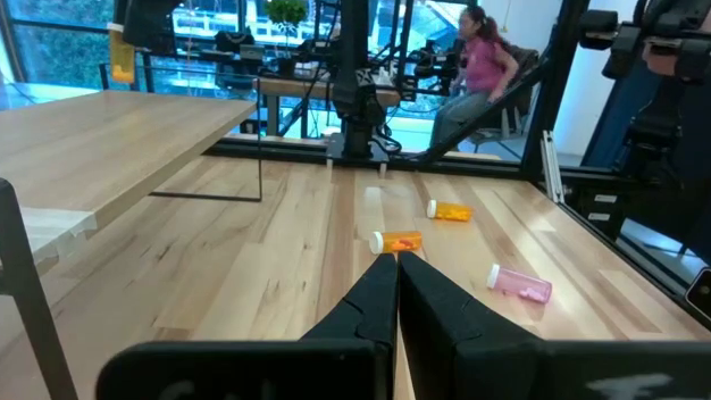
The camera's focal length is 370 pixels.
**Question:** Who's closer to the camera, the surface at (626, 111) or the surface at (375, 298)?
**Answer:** The surface at (375, 298).

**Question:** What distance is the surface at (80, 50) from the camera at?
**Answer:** Approximately 4.140m.

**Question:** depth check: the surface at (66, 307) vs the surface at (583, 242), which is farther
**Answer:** The surface at (583, 242).

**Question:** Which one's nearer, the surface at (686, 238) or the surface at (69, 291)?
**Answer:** The surface at (69, 291).

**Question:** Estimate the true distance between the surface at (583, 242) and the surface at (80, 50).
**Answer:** Approximately 5.260m.

